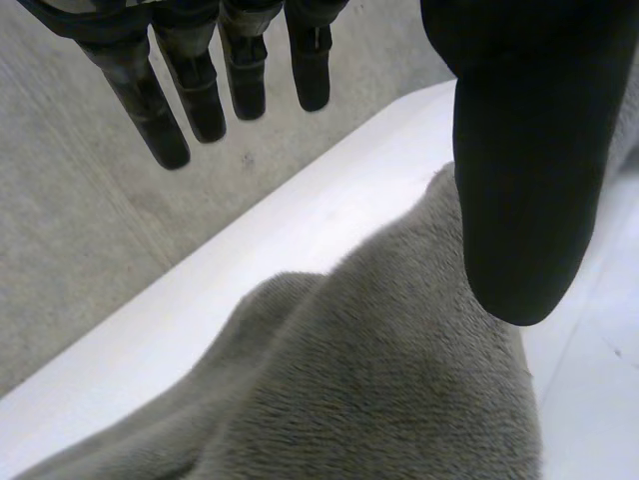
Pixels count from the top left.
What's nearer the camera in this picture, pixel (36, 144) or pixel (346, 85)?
pixel (36, 144)

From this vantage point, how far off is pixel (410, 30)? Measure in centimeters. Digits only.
94.2

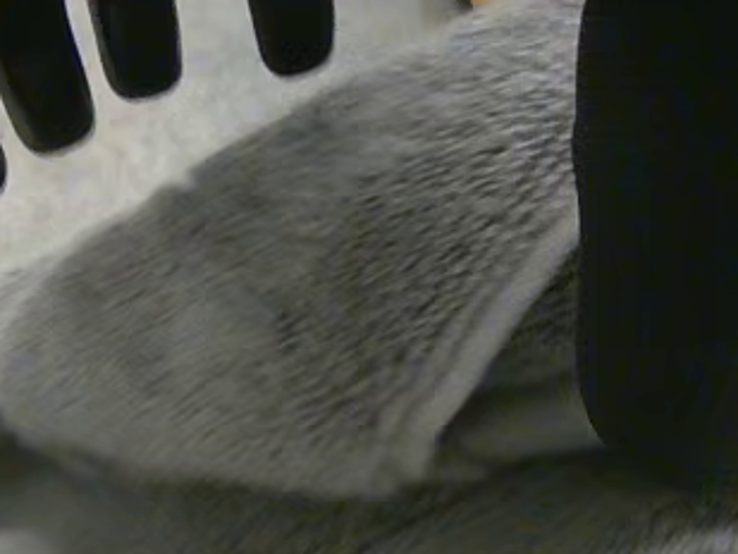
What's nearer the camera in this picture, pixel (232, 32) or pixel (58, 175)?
pixel (58, 175)

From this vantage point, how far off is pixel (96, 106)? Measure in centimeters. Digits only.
75.0

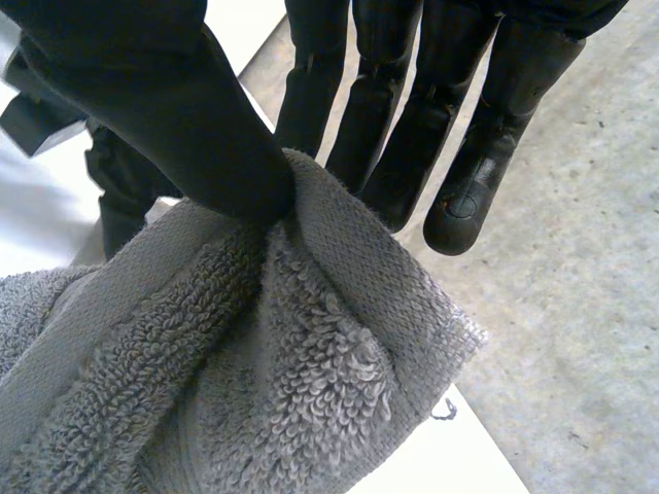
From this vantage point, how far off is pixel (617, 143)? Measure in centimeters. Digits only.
58.4

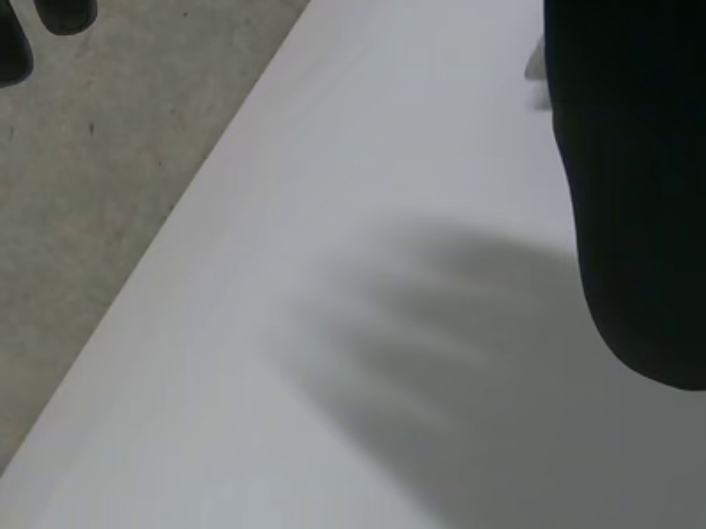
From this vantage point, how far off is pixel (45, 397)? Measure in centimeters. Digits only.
60.8

